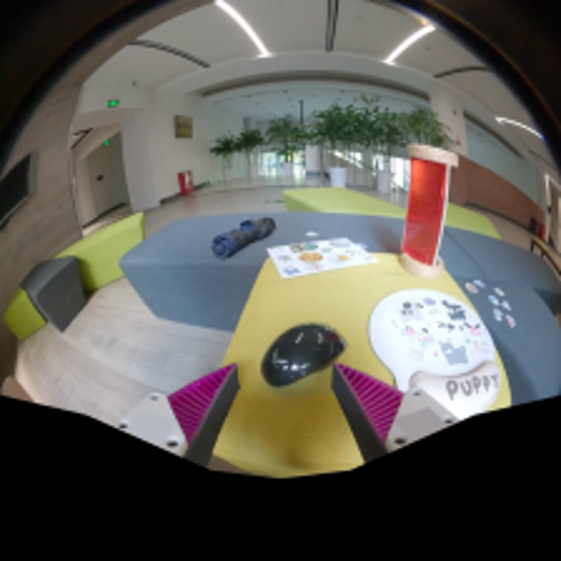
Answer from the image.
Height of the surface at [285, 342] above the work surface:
30 mm
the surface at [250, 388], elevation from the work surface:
0 mm
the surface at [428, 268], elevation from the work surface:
16 mm
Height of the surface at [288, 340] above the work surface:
30 mm
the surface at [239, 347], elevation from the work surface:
0 mm
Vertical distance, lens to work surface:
212 mm
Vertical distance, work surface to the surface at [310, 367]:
22 mm
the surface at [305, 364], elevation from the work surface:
25 mm
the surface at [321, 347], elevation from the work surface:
26 mm
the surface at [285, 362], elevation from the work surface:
26 mm
